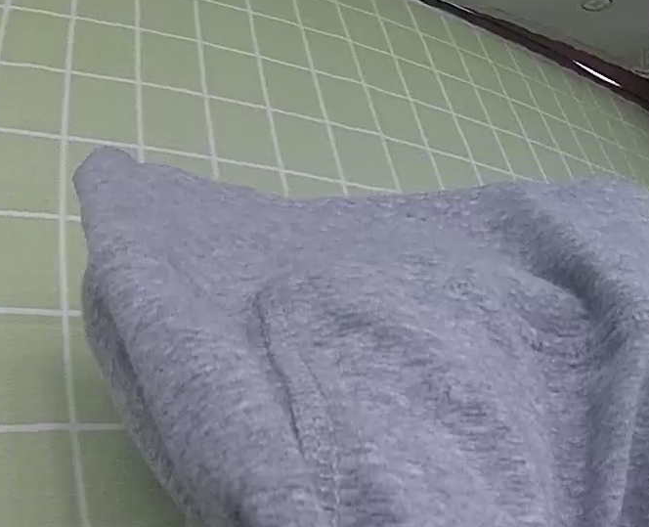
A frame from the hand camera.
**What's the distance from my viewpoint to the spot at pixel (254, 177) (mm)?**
Estimated at 369 mm.

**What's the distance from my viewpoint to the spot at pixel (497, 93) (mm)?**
Estimated at 570 mm.

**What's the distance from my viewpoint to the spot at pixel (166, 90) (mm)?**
Estimated at 379 mm.

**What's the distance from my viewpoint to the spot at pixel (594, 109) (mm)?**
Estimated at 669 mm.

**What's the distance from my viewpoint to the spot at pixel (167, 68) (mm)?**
Estimated at 389 mm.

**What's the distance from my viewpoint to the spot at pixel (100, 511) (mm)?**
Estimated at 232 mm.

